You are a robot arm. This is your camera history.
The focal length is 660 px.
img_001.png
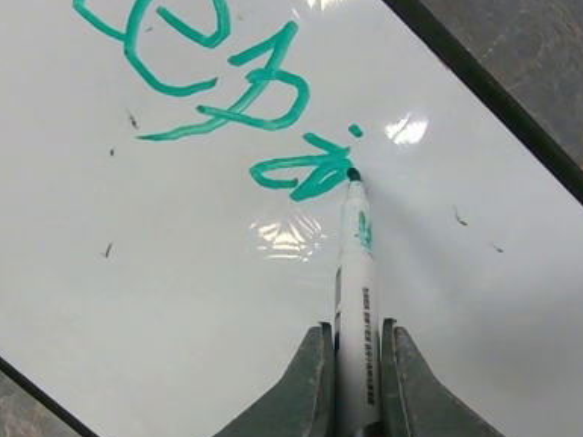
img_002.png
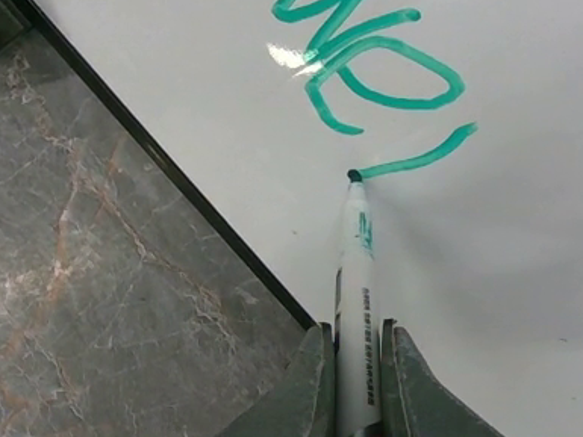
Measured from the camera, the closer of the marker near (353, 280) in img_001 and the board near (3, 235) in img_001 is the marker.
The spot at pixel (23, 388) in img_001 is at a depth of eleven inches.
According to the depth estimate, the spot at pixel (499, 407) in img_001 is eight inches from the camera.
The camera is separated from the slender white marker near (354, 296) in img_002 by six inches.
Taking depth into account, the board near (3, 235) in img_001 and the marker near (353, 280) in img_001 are six inches apart.
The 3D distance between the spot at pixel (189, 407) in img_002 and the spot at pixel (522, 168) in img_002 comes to six inches.
